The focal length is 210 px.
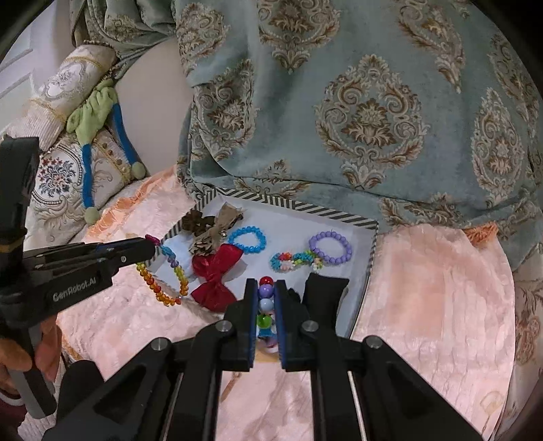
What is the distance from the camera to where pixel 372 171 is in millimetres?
325

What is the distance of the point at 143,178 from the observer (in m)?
0.765

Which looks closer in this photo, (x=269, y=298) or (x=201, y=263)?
(x=269, y=298)

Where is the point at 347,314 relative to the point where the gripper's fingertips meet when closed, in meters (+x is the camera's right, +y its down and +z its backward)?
(0.105, 0.068, -0.102)

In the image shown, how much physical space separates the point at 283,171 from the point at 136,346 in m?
0.407

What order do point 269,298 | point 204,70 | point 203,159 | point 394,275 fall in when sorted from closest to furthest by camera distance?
point 269,298 < point 394,275 < point 204,70 < point 203,159

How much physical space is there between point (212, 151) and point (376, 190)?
14.00 inches

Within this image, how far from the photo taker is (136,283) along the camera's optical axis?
1.029ft

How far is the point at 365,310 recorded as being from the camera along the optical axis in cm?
23.0

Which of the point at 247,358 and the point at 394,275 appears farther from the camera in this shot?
the point at 394,275

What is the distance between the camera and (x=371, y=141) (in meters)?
0.306

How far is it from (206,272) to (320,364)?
0.256 meters

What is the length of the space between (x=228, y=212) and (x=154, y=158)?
551 millimetres

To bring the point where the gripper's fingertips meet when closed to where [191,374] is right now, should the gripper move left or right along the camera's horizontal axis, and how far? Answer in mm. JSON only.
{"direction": "left", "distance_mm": 24}

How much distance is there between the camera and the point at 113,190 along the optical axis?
65.5 cm

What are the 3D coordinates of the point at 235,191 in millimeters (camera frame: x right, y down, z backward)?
(-54, -80, -409)

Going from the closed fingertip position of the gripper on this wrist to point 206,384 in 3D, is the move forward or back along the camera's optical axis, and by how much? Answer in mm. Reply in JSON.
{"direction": "back", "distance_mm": 80}

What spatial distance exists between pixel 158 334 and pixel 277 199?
0.298 meters

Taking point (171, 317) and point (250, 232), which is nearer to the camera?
point (171, 317)

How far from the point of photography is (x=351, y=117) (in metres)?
0.307

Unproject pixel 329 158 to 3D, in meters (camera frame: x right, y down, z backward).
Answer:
(0.121, -0.133, -0.350)

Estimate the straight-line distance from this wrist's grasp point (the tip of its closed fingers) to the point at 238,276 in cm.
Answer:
18.1

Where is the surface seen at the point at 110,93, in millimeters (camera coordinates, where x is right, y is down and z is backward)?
(-650, -590, -556)

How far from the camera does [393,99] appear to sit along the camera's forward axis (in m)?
0.253

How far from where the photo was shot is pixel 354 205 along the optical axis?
34.8 centimetres

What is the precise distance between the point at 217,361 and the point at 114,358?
301 mm

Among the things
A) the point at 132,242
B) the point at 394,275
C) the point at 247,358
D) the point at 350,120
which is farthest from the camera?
the point at 350,120
